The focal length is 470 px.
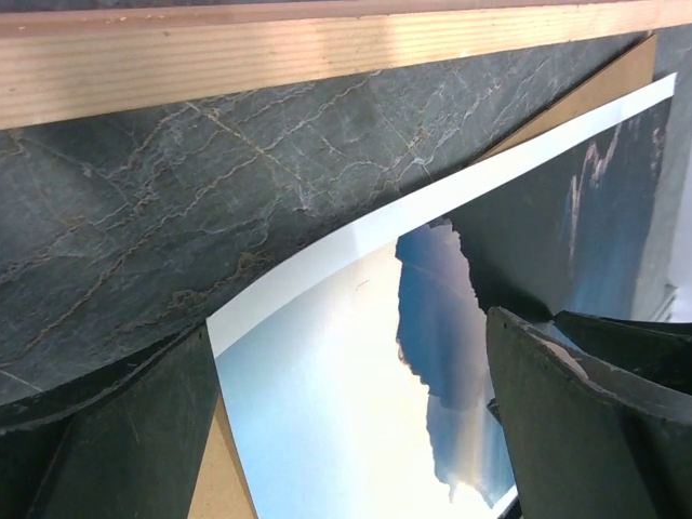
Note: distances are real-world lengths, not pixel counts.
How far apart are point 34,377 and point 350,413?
0.127m

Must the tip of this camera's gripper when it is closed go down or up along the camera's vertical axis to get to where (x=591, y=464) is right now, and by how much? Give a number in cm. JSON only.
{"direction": "down", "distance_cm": 1.7}

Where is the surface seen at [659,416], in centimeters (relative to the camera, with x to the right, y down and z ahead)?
(4.5, 2.3, 6.5)

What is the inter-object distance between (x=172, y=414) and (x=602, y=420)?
8.8 centimetres

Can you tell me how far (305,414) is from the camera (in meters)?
0.190

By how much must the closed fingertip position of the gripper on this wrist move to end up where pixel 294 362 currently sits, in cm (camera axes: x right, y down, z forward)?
(-2.2, 2.0, 2.9)

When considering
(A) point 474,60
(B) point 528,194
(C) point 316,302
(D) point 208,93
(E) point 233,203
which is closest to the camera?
(D) point 208,93

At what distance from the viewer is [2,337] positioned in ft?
0.377

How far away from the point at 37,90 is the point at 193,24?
3.6 centimetres

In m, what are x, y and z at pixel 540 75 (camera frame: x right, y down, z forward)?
(0.099, -0.094, 0.234)

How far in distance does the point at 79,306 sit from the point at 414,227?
0.421 feet

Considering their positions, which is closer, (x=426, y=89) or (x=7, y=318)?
(x=7, y=318)

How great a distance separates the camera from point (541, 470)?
0.336 ft

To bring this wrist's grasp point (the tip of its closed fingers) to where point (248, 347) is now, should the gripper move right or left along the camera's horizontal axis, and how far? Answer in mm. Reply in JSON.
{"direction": "left", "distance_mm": 36}

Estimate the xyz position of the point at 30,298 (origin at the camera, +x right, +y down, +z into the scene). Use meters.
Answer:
(-0.078, 0.010, 0.116)

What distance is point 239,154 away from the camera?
14.1 centimetres

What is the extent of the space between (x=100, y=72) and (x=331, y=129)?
78 mm

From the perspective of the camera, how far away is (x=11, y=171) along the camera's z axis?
10.7 cm

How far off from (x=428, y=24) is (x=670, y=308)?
60.1 centimetres

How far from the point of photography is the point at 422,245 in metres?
0.208

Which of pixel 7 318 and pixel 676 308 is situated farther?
pixel 676 308

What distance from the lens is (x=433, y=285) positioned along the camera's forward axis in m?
0.221

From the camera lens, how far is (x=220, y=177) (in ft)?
0.457

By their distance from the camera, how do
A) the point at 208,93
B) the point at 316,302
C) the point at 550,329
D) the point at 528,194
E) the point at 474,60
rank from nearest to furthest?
the point at 208,93 → the point at 316,302 → the point at 474,60 → the point at 528,194 → the point at 550,329

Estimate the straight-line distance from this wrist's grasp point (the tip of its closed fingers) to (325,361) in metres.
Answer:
0.046

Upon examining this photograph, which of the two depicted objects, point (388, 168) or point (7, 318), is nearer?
point (7, 318)

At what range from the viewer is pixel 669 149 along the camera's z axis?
0.403m
